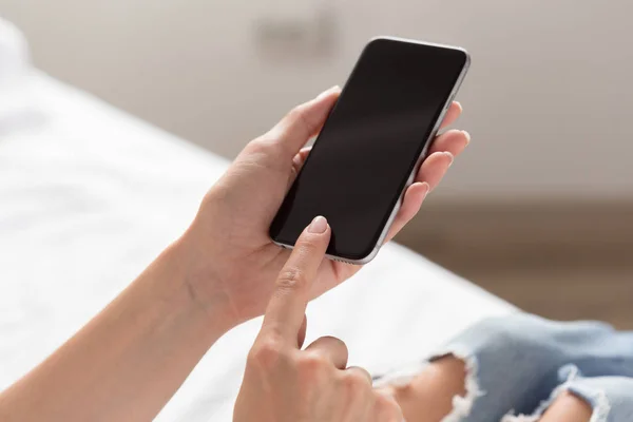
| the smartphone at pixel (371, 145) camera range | 59 centimetres |
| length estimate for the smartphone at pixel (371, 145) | 13 centimetres |
